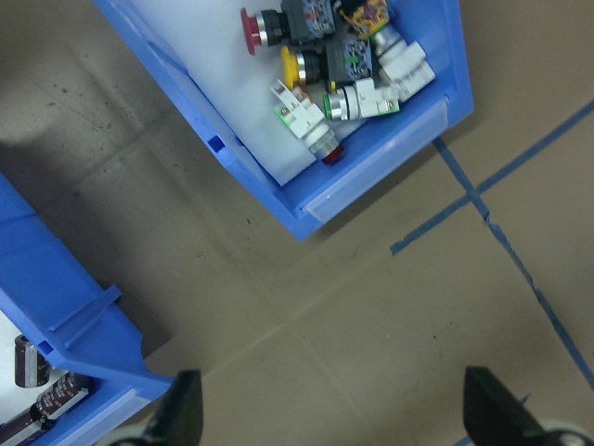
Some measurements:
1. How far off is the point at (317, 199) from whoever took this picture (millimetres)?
385mm.
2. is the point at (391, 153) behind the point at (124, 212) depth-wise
Nope.
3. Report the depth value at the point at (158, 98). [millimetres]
423mm.
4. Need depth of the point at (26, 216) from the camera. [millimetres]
412mm.
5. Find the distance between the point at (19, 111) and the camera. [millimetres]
422mm.
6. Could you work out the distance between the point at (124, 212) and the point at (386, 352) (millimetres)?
316mm.
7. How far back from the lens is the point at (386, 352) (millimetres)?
472mm.
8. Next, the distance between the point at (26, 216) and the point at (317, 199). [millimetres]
281mm.
